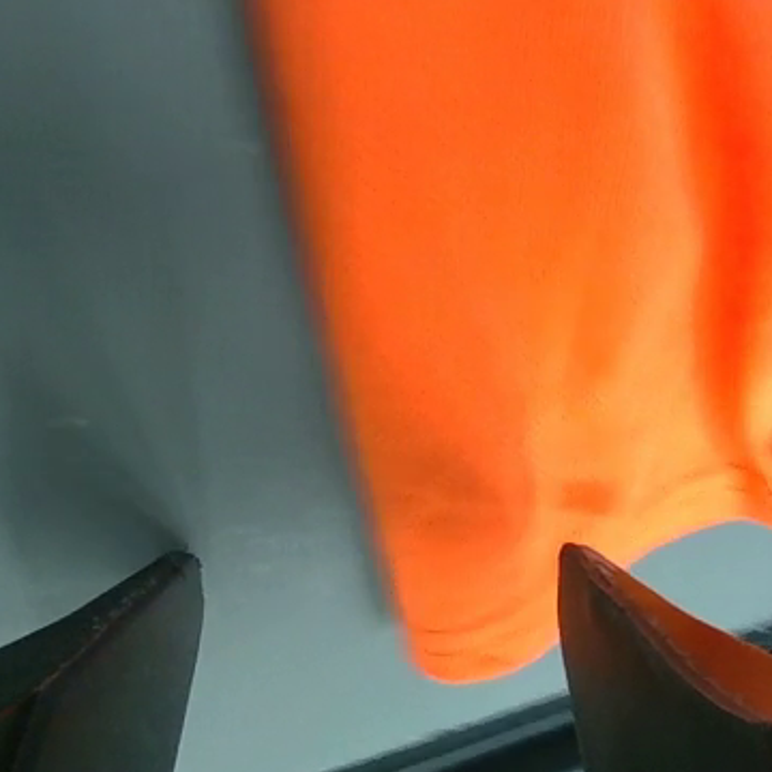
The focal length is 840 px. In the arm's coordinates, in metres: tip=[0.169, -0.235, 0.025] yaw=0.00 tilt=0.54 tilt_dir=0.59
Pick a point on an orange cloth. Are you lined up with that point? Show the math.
Orange cloth: at (667, 215)
Going straight down, the gripper lands at: (335, 517)
Gap right in the image ≈ 0.067 m
Gap up in the image ≈ 0.050 m
Image right, in the arm's axes = (cos(yaw), sin(yaw)) = (cos(0.00), sin(0.00)) = (1.000, 0.000)
Image up, in the arm's axes = (-sin(yaw), cos(yaw)) = (0.000, 1.000)
Move = gap right · image right + gap up · image up = 0.067 · (1.000, 0.000) + 0.050 · (0.000, 1.000) = (0.067, 0.050) m
Goal = tip + move = (0.169, -0.235) + (0.067, 0.050) = (0.236, -0.185) m
Length of the move = √(0.067² + 0.050²) = 0.084 m
Lined up (within 0.02 m)? 0.084 ≥ 0.02, so no
